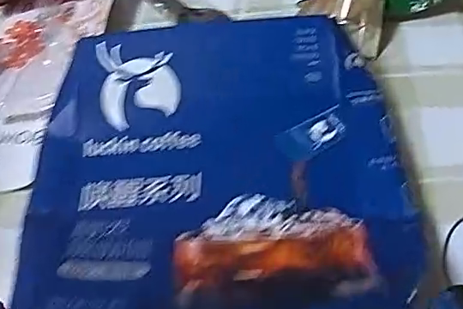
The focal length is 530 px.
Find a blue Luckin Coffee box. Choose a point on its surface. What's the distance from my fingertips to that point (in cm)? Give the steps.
Where the fingertips would meet: pixel (225, 293), depth ≈ 12.9 cm
Blue Luckin Coffee box: pixel (221, 222), depth ≈ 18.6 cm
Forward = object depth − fingertip depth = 18.6 − 12.9 = 5.7 cm
Right of the fingertips ≈ -0.1 cm
Down from the fingertips ≈ -1.0 cm
Straight-line distance = √(forward² + right² + down²) = √(5.7² + (-0.1)² + (-1.0)²) = 5.8 cm
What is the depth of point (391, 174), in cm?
18.9
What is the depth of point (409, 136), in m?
0.220
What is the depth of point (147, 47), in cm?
22.2
